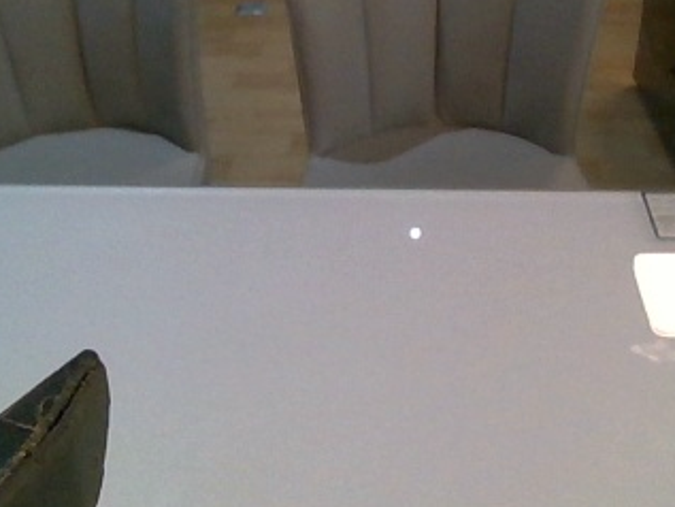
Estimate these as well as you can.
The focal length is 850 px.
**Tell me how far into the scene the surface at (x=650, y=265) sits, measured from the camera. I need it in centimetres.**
68.7 centimeters

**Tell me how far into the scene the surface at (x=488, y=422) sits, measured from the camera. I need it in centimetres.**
56.4 centimeters

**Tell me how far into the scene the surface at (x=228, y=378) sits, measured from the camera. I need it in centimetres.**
61.0 centimeters

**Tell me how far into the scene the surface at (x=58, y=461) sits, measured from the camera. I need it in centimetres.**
8.9 centimeters

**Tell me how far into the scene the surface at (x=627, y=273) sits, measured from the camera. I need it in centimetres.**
67.9 centimeters

